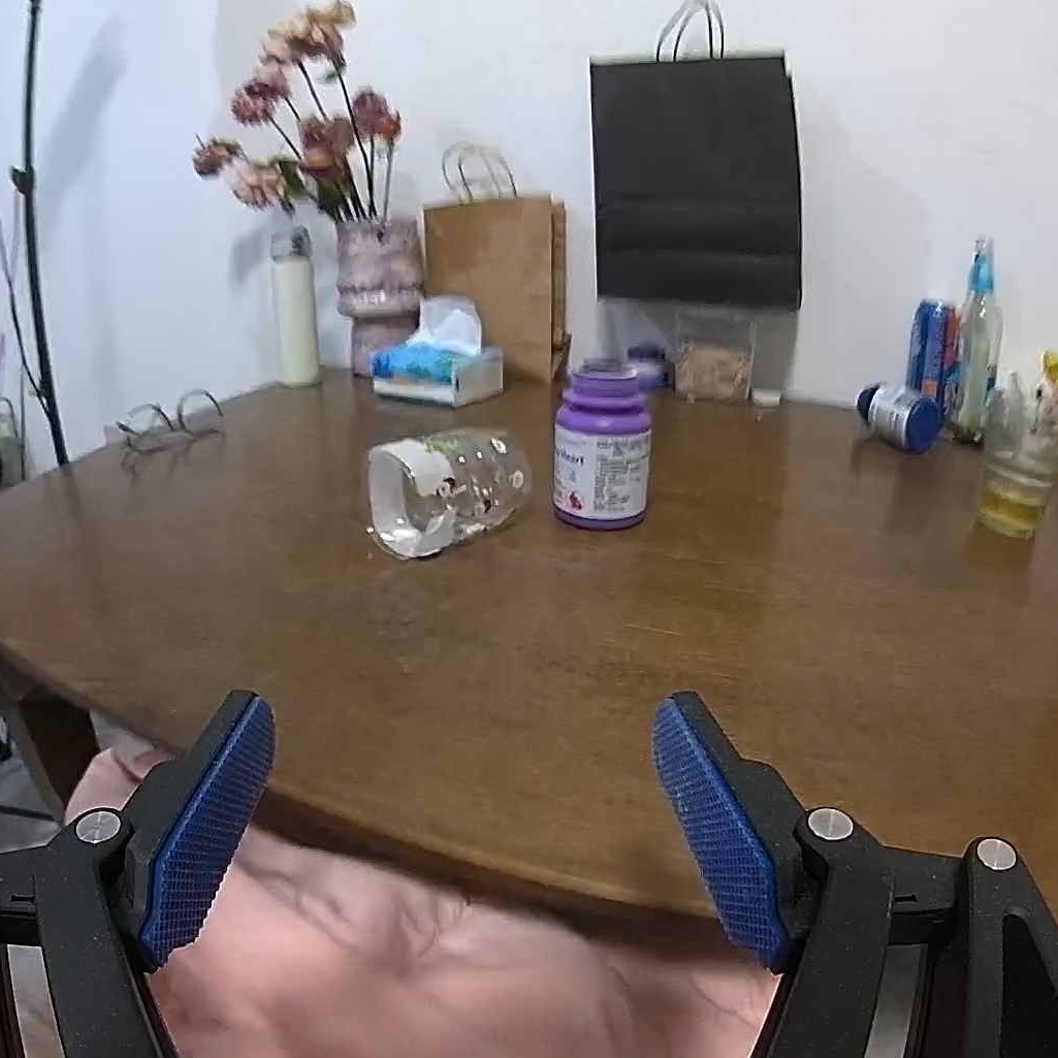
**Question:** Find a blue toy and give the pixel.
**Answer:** I'd need a view that shows the blue toy, and this one doesn't.

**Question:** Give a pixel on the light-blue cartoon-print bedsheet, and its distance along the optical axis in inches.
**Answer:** This photo doesn't show any light-blue cartoon-print bedsheet.

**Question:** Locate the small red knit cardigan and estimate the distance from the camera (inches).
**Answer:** I can't spot any small red knit cardigan.

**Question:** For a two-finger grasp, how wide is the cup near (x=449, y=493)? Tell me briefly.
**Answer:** Just about 2.8 in.

